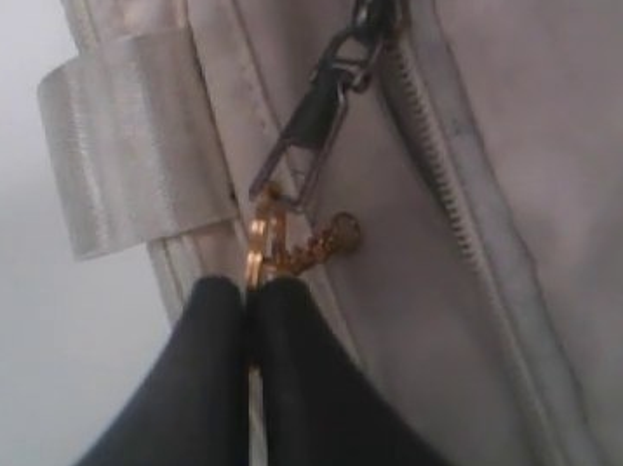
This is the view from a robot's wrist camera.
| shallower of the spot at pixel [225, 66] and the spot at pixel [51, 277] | The spot at pixel [225, 66]. |
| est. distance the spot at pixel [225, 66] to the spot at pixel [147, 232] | 3.5 cm. |
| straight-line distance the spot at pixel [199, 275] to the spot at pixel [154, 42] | 4.6 cm. |
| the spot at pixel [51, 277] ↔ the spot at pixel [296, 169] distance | 16.5 cm. |
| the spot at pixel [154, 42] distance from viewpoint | 16.1 cm. |
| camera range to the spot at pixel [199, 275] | 16.3 cm. |
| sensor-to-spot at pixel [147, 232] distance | 16.1 cm. |
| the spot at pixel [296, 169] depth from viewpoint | 16.8 cm. |
